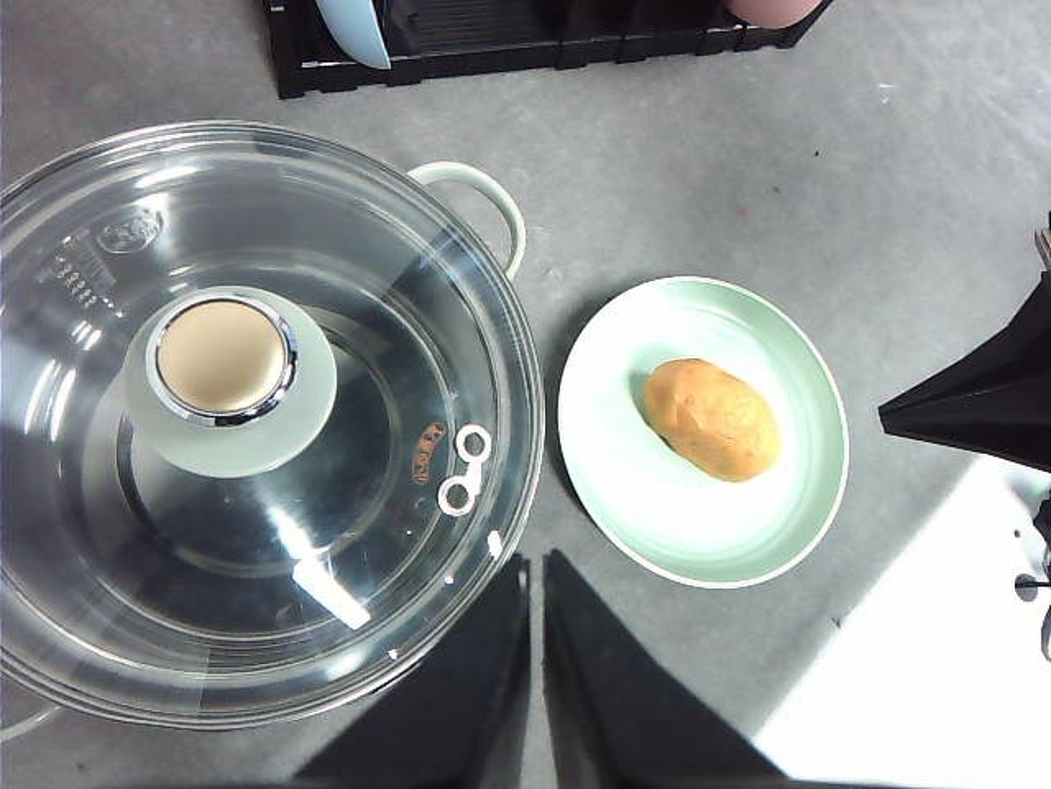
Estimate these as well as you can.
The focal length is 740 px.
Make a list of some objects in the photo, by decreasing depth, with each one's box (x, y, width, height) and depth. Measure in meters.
- black dish rack: [263, 0, 570, 99], 0.505 m
- light green plate: [558, 276, 291, 311], 0.487 m
- bread roll: [644, 358, 136, 124], 0.447 m
- pot with glass lid: [0, 122, 544, 606], 0.247 m

